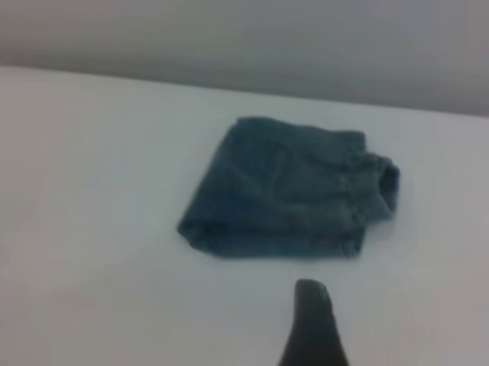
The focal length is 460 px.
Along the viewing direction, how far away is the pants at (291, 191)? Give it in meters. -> That's 0.644 m.
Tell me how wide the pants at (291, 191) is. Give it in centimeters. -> Probably around 26.9 cm.
